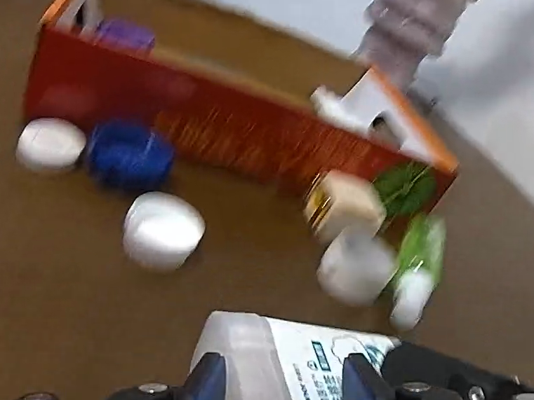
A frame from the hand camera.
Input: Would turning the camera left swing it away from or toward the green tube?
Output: Away from.
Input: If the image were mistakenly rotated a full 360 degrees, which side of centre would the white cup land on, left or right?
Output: Right.
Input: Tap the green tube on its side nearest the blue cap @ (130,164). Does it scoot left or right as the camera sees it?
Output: Right.
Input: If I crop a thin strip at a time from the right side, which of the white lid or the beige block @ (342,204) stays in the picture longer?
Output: The white lid.
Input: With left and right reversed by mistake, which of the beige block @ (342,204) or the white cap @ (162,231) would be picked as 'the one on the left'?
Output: The beige block.
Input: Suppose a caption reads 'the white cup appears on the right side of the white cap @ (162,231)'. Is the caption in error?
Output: No.
